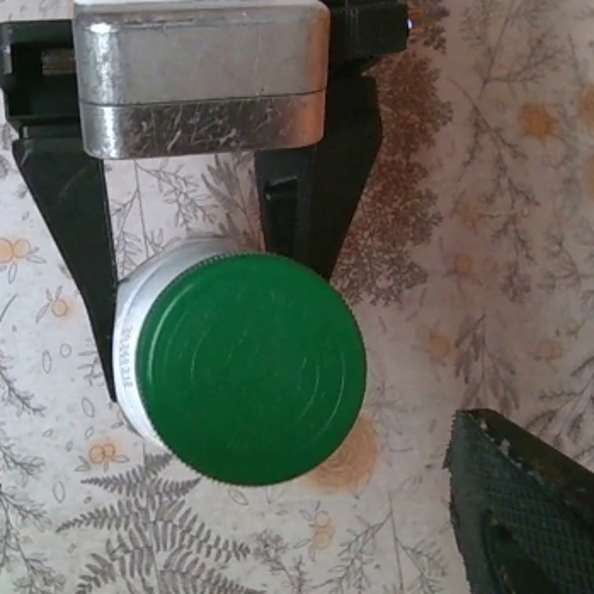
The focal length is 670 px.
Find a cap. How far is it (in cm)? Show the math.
Location: (245, 366)
Opposite edges: (251, 254), (251, 484)
Size in pixels = 484 - 254 = 230 px
Real size ~ 3.9 cm
Depth = focal length * real size / size in pixels = 670 * 3.9 / 230 = 11.4 cm
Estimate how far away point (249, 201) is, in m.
0.358
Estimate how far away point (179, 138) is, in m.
0.108
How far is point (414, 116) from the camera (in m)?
0.367
